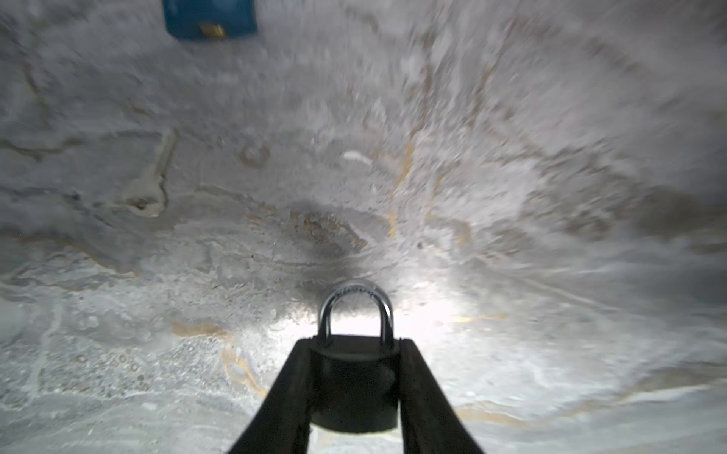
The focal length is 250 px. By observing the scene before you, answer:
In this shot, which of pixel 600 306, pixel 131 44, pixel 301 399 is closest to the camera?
pixel 301 399

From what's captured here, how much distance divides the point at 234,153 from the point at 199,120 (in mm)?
21

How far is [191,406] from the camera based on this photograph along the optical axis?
0.14m

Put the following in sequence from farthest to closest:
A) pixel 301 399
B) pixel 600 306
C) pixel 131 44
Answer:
pixel 600 306 → pixel 131 44 → pixel 301 399

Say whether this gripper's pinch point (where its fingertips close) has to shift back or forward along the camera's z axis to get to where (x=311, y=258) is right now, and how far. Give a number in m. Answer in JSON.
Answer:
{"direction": "forward", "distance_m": 0.038}

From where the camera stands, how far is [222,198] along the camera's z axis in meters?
0.13

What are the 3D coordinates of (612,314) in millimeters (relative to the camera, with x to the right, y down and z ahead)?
(142, 53, 141)

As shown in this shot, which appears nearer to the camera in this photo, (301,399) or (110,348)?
(301,399)

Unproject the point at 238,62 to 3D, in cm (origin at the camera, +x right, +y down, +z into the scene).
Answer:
(-5.7, -6.6, 12.1)

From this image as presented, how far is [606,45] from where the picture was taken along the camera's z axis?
12.6 centimetres

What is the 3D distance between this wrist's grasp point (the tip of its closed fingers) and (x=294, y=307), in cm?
5.2

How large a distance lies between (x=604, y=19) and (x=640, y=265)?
121mm

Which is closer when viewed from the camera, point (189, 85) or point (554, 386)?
point (189, 85)

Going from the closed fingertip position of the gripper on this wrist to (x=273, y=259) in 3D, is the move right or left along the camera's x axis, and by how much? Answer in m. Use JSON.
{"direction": "left", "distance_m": 0.043}

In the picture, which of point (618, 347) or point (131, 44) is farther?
point (618, 347)

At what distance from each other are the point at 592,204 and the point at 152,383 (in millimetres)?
251

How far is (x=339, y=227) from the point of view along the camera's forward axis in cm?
13.1

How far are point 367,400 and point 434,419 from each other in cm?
2.6

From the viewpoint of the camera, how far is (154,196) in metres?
0.13

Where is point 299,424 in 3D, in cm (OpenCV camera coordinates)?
(-1.7, 5.8, 7.4)

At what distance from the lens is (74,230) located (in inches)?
4.98

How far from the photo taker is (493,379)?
143 mm

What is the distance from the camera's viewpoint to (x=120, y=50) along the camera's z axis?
0.389ft

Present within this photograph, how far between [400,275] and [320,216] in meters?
0.05

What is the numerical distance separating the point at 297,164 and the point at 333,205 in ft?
0.09

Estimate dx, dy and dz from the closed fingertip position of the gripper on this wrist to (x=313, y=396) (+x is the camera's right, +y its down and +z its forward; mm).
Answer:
(-14, 5, -12)

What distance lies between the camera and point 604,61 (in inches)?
5.00
